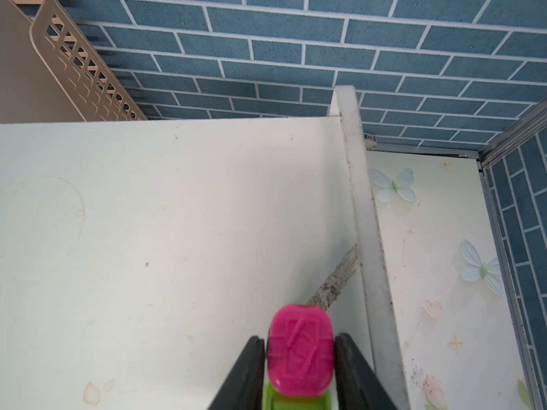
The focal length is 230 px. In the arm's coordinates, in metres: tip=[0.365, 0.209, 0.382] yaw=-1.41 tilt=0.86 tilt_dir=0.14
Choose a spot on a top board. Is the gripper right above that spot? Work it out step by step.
Top board: at (139, 230)
Spot straight below the gripper: (293, 343)
Error right in the picture ~ -0.091 m
Error up in the picture ~ 0.052 m
Picture right, in the arm's axes = (cos(yaw), sin(yaw)) = (cos(-1.41), sin(-1.41)) = (0.160, -0.987)
Picture up, in the arm's axes = (-sin(yaw), cos(yaw)) = (0.987, 0.160)
Move = error right * picture right + error up * picture up = -0.091 * (0.160, -0.987) + 0.052 * (0.987, 0.160) = (0.037, 0.098) m
Target = tip + move = (0.365, 0.209) + (0.037, 0.098) = (0.402, 0.307) m
Length of the move = sqrt(0.037**2 + 0.098**2) = 0.105 m
Lined up (within 0.02 m)? 0.105 >= 0.02, so no
